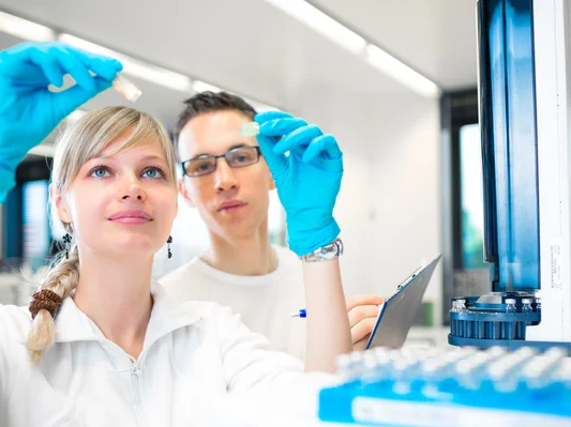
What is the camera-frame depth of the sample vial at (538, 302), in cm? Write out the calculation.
Edges: (538, 290), (539, 313)
Real size across the view: about 3.2 cm
Apparent size = sqrt((539 - 538)^2 + (313 - 290)^2) = 23 px
Focal length: about 570 px
Distance from the camera = focal length * real size / apparent size = 570 * 3.2 / 23 = 79.3 cm
